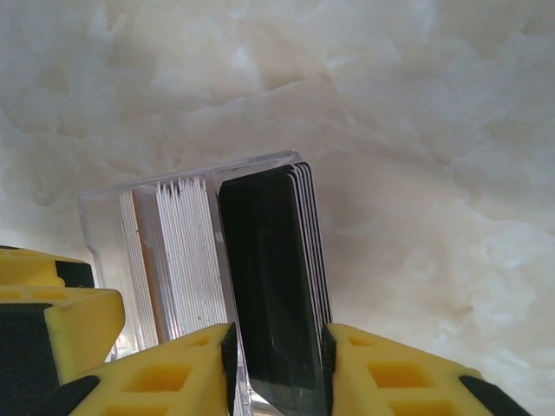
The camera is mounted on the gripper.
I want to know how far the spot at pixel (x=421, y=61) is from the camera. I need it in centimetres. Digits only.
15.5
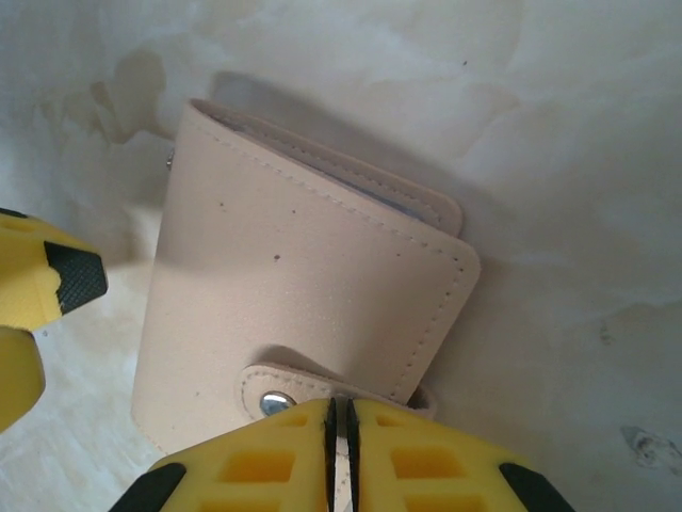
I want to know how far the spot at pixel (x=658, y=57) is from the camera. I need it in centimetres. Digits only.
6.4
